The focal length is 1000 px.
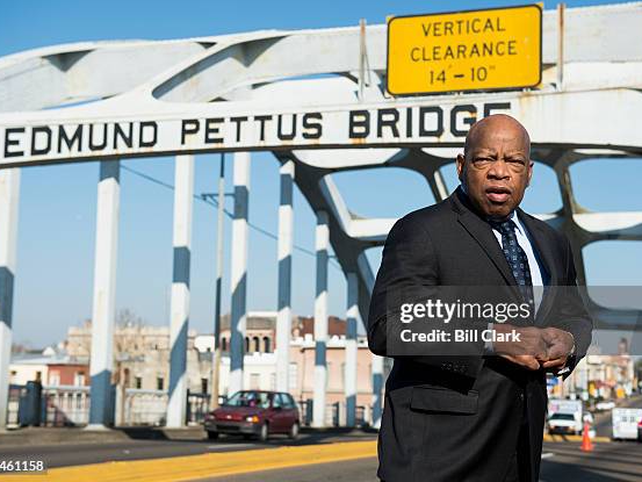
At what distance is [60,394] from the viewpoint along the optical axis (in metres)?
27.3

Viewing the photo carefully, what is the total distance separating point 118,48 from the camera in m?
18.8

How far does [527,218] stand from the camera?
2.62 metres

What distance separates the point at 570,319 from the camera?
2.42m

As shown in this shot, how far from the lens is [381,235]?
40777 millimetres

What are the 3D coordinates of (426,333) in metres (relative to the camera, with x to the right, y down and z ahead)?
(0.23, 0.20, 2.15)

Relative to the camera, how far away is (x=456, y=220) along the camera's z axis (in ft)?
7.93

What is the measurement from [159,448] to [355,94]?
1122 centimetres

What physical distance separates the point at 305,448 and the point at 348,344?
2541 centimetres

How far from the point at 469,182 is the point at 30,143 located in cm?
1409

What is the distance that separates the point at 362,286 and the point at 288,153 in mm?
13254

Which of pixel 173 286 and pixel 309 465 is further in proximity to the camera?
pixel 173 286

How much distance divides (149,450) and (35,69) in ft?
23.8

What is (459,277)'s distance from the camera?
231 centimetres

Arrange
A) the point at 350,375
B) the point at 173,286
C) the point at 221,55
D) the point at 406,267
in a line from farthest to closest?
1. the point at 350,375
2. the point at 173,286
3. the point at 221,55
4. the point at 406,267

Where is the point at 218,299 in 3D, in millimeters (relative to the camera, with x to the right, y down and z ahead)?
(-3887, 2209, 37883)

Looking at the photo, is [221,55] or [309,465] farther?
[221,55]

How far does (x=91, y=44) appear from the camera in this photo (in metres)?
18.7

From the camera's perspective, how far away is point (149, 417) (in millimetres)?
31747

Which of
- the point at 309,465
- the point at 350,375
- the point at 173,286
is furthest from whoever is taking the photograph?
the point at 350,375

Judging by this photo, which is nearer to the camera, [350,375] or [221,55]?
[221,55]

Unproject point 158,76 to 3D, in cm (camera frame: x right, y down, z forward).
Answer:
(-265, -268, 1621)

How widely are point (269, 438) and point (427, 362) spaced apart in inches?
987
